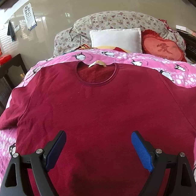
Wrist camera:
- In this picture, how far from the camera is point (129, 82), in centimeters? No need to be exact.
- 18 cm.
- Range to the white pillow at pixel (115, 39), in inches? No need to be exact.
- 24 in.
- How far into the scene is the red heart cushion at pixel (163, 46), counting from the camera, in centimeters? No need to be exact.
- 53 cm.
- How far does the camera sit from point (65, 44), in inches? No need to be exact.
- 28 in.
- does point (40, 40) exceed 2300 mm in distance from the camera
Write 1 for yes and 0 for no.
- 0
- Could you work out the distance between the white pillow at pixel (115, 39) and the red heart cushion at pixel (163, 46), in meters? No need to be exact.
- 0.39 m.
